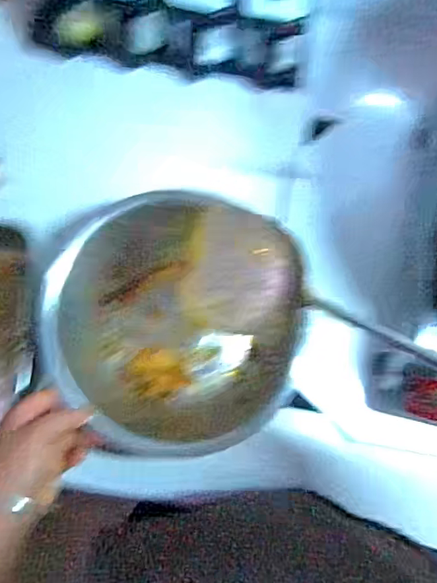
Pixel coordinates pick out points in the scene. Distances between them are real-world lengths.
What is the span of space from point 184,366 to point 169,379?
0.022 metres

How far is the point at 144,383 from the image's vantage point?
0.544 meters

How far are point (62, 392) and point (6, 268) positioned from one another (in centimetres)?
20.4

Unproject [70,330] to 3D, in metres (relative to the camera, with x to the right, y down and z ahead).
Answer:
(-0.145, 0.039, 0.505)

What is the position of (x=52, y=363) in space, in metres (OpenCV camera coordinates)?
(-0.159, 0.069, 0.492)

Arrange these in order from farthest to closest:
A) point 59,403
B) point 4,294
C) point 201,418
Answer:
1. point 4,294
2. point 201,418
3. point 59,403

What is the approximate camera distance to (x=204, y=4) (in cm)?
55.5

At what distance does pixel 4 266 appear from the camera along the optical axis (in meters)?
0.610

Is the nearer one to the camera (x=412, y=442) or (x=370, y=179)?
(x=412, y=442)

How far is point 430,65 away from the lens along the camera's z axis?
588mm

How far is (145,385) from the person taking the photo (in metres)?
0.544

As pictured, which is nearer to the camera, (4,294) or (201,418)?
(201,418)

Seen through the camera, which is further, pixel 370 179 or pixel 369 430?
pixel 370 179

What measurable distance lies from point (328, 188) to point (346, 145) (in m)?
0.055

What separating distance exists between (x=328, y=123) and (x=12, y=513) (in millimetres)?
531

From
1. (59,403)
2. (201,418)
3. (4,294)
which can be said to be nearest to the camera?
(59,403)

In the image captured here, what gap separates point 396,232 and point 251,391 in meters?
0.262

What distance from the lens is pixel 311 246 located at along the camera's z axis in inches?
26.62

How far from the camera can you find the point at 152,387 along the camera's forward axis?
0.547 m

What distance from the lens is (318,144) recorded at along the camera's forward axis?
0.639 metres

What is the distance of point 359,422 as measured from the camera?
0.580m

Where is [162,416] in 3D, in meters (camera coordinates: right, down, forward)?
(-0.059, 0.134, 0.544)

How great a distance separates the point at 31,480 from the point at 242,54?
52.0 centimetres
